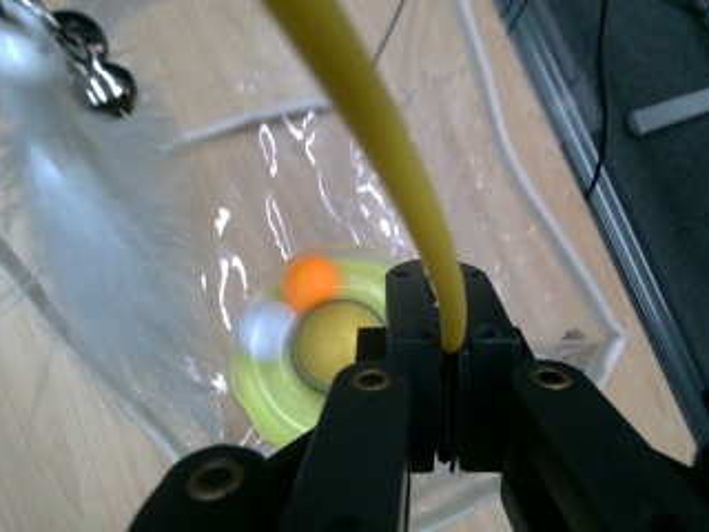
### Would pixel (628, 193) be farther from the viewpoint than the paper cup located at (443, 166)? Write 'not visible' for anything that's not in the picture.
not visible

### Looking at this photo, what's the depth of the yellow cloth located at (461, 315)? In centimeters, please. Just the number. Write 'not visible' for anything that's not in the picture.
not visible

